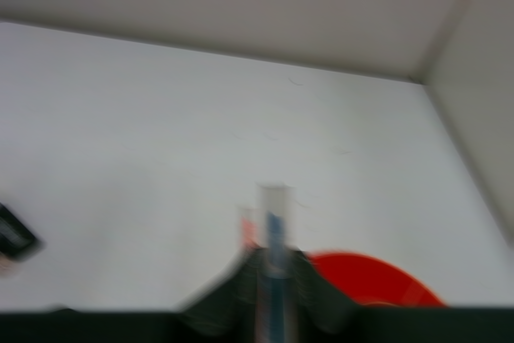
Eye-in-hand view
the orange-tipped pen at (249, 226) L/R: Left.
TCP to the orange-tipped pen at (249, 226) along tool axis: 12 cm.
